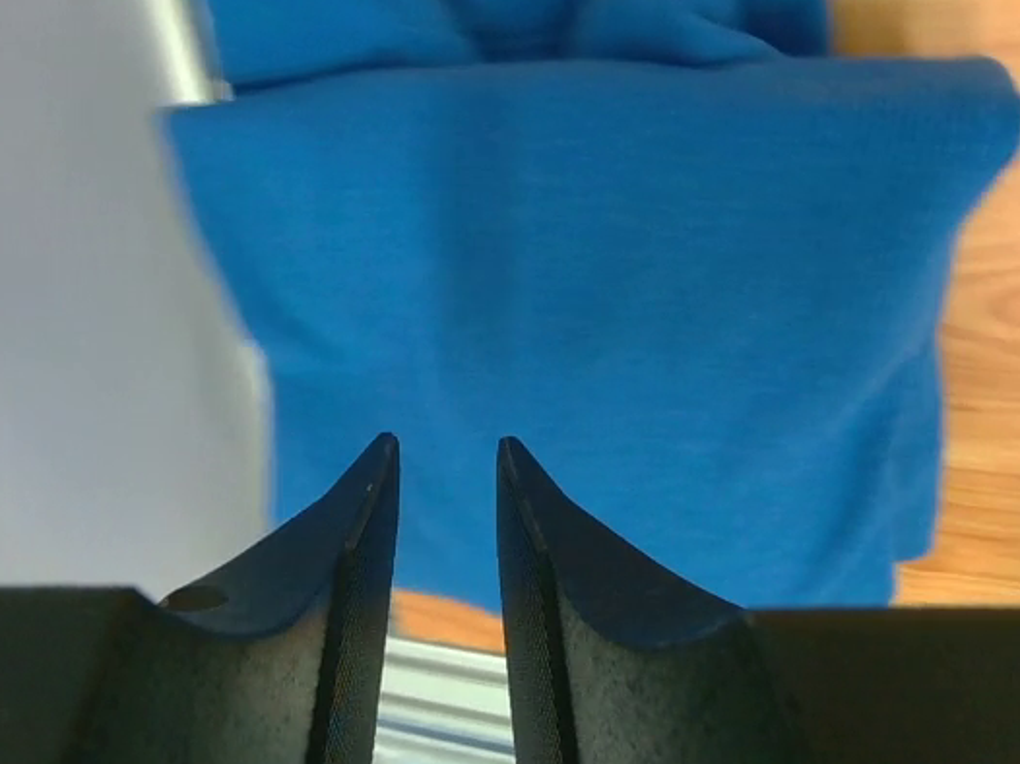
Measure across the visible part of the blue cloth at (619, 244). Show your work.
Actual size ~ 16.0 cm
Opposite edges: (211, 248), (954, 242)
Apparent size = sqrt((954 - 211)**2 + (248 - 242)**2) = 743 px
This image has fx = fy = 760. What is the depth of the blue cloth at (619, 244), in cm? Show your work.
Depth = focal length * actual size / apparent size = 760 * 16.0 / 743 = 16.4 cm
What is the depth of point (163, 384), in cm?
24.4
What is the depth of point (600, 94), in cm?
14.5
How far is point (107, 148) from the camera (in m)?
0.21
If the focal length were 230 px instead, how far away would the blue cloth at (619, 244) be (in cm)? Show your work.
Depth = focal length * actual size / apparent size = 230 * 16.0 / 743 = 5.0 cm
